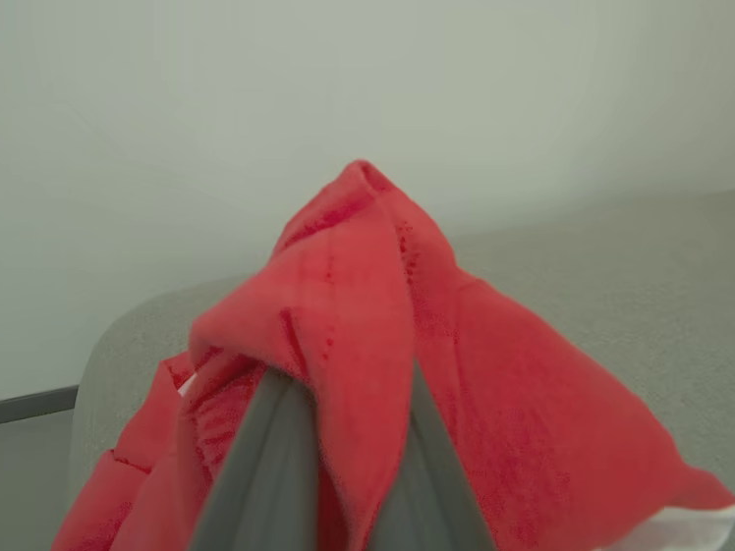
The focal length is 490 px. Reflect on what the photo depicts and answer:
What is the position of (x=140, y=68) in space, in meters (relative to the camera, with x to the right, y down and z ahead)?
(-0.246, -0.225, 0.513)

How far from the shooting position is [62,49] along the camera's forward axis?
0.479 m

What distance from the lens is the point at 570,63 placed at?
68.5cm

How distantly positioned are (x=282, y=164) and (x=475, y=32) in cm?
28.2

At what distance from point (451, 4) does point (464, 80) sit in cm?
9.1

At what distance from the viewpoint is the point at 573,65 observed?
68.8 cm

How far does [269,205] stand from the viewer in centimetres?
64.8

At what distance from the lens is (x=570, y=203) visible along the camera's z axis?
818 millimetres

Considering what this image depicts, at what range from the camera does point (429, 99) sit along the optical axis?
2.109 ft

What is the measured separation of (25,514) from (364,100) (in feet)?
2.429

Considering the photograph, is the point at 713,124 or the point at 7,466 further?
the point at 713,124

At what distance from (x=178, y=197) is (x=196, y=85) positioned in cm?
13.8

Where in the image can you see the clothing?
(377, 297)

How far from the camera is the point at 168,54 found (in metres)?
0.516

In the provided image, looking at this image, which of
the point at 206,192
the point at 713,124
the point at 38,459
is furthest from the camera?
the point at 713,124

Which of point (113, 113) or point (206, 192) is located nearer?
point (113, 113)

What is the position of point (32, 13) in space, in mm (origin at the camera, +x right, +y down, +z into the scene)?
(-329, -260, 454)

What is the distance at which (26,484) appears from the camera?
0.698 m
